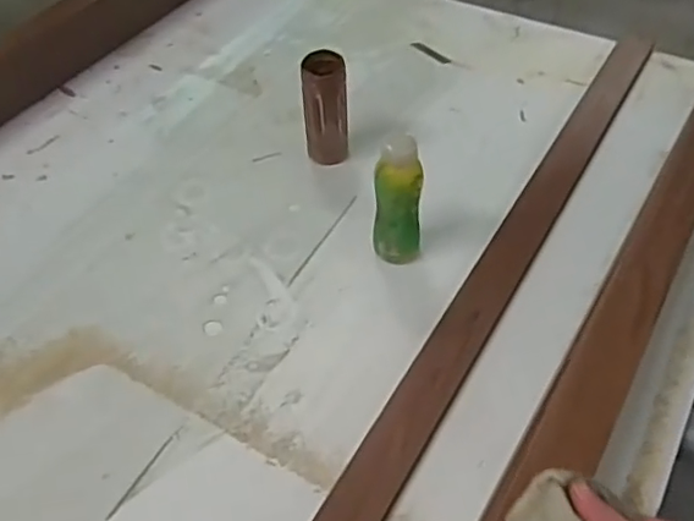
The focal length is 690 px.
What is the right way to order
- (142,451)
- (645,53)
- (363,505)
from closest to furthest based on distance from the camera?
(363,505) → (142,451) → (645,53)

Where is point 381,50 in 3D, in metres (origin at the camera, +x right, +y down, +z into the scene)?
(0.063, -0.378, 1.246)

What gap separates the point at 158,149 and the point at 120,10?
0.358m

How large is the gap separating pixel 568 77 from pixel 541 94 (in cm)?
6.9

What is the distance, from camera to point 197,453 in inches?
28.36

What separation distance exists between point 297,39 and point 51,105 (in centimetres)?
44.2

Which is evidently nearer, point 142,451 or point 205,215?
point 142,451

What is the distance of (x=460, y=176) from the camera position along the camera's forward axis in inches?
39.87

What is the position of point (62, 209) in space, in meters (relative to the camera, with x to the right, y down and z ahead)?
(-0.401, -0.072, 0.974)

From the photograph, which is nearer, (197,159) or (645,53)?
(197,159)

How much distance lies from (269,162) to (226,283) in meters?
0.242

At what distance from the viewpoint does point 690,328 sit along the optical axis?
79.7 centimetres

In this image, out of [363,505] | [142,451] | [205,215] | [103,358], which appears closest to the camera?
[363,505]

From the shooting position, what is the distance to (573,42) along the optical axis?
1.224m

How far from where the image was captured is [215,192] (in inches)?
39.36

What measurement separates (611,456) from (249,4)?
108.7cm

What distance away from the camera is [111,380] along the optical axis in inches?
30.75

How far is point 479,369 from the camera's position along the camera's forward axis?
2.511 feet

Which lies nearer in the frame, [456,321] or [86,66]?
[456,321]

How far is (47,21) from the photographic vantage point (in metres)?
1.128

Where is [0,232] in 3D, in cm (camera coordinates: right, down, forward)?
(-47.3, -3.8, 94.4)

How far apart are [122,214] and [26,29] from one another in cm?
38.2

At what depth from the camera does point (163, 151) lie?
106.3 cm
